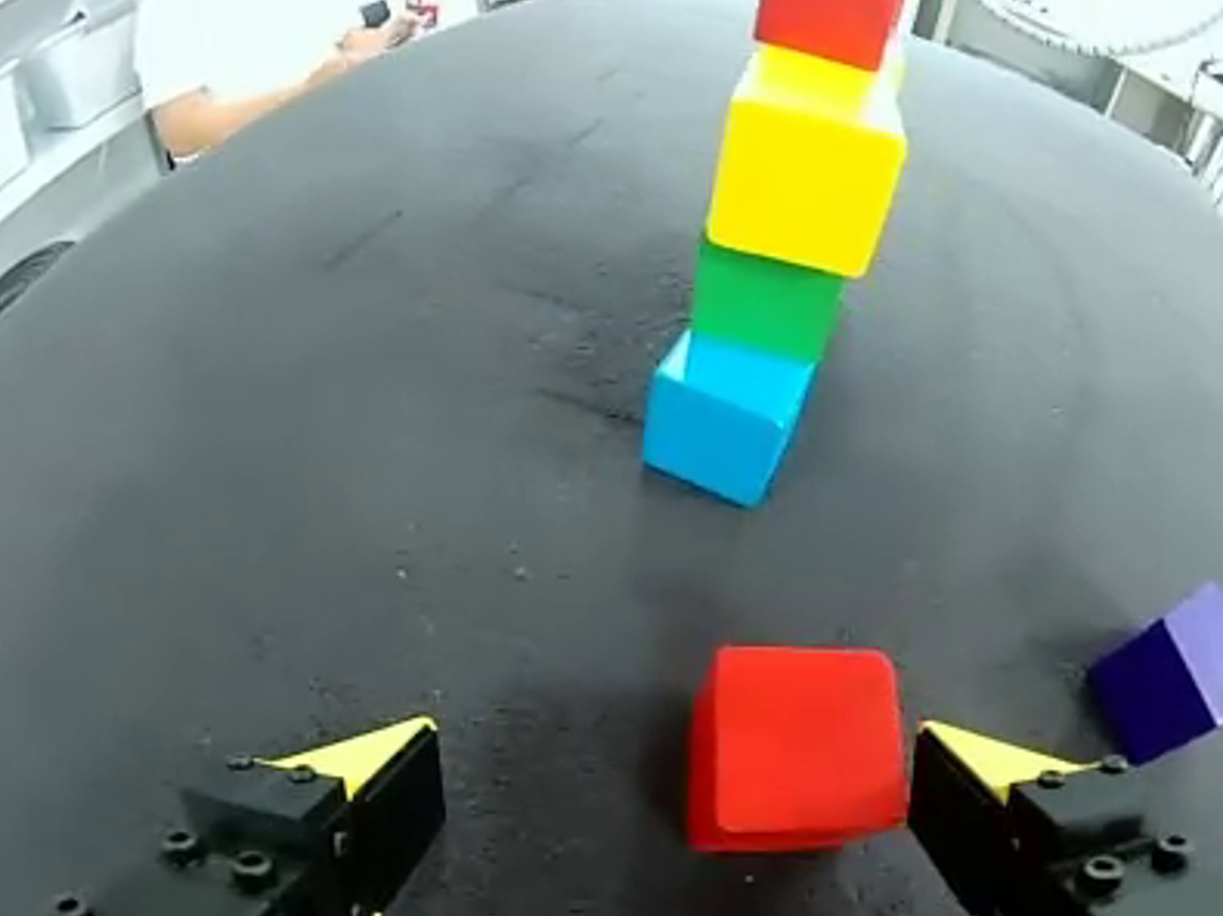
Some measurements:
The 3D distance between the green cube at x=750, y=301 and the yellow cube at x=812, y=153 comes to 4.0 cm.
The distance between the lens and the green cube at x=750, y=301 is 13.3 cm.
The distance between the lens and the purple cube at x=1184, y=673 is 10.8 cm.
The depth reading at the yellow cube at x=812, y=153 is 9.8 cm.
